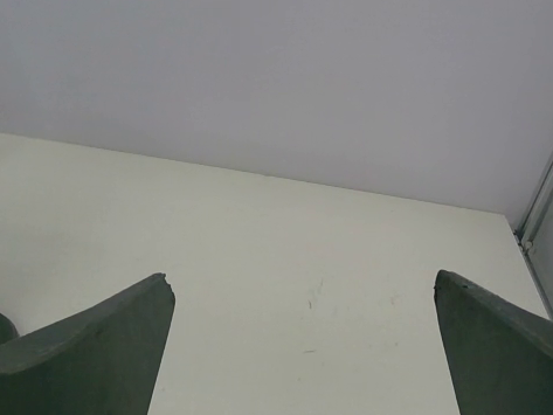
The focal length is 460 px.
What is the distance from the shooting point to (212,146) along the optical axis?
2.526 ft

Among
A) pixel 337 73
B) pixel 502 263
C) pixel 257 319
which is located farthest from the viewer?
pixel 337 73

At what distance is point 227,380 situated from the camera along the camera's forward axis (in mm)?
421

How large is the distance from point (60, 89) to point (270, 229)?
1.402ft

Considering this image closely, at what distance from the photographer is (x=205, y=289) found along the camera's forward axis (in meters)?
0.523

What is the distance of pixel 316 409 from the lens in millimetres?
400

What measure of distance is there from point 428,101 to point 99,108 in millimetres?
522

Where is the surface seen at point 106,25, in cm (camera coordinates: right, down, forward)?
(-24.7, -26.6, 69.5)

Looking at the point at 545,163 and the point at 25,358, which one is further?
the point at 545,163

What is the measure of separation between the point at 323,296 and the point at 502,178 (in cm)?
38.3

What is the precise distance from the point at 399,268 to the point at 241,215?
233mm

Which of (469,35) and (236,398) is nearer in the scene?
(236,398)

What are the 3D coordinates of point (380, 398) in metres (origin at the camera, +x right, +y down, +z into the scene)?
(0.098, 0.179, 0.414)

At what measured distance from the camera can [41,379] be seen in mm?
79

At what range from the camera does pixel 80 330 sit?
98 mm

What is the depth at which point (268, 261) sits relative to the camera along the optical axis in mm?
574

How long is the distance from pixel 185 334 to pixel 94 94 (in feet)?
1.553

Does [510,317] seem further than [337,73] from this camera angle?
No

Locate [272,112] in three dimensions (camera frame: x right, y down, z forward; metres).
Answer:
(-0.004, -0.147, 0.718)

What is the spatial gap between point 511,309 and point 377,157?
2.096 ft

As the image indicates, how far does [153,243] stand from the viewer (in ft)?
1.929

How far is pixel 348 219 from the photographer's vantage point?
671 mm

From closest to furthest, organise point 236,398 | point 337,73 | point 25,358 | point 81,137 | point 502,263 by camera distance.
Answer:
1. point 25,358
2. point 236,398
3. point 502,263
4. point 337,73
5. point 81,137
